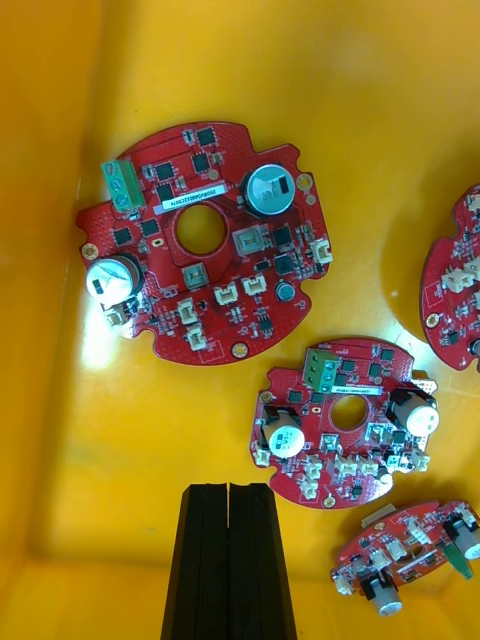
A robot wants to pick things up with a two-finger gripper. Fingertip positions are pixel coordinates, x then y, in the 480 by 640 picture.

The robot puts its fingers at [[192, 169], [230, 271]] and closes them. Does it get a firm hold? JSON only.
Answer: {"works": false, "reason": "misses"}

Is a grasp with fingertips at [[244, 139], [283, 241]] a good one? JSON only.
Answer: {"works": true}

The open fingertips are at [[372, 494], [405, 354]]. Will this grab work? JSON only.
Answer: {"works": true}

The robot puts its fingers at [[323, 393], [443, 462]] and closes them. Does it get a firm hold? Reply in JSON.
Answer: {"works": false, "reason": "slips"}

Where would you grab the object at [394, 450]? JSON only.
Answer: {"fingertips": [[396, 486], [417, 367]]}

